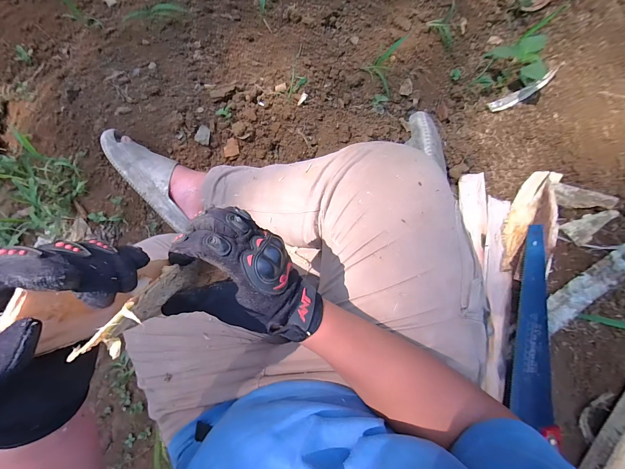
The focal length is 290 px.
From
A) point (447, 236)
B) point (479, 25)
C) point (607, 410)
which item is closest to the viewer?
point (447, 236)

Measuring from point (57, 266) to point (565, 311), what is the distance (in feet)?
2.132

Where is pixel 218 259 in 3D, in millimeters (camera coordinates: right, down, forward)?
(-85, 22, 264)

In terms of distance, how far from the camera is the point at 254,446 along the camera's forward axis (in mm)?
302

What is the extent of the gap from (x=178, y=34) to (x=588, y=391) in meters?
1.136

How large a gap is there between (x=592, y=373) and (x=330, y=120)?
651mm

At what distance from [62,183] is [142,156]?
332 millimetres

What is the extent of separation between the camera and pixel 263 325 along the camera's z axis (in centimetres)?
29.1

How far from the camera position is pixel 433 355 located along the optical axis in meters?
0.356

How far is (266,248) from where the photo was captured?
286mm

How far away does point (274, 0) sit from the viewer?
74.2 cm

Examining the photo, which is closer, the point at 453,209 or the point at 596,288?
the point at 453,209

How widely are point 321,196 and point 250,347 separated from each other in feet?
0.895

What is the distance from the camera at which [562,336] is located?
481 mm

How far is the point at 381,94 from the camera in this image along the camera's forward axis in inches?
23.78

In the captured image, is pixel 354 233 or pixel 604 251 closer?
pixel 354 233

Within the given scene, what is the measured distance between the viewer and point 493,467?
0.249m

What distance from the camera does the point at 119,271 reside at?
7.91 inches

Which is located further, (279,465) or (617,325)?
(617,325)

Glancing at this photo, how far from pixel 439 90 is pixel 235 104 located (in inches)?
18.80

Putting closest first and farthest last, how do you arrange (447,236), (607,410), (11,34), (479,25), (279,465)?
(279,465), (447,236), (607,410), (479,25), (11,34)

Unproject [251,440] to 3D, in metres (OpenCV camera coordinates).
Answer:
(-0.065, 0.220, 0.312)

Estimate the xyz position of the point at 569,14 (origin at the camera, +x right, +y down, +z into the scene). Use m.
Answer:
(0.598, -0.513, 0.678)
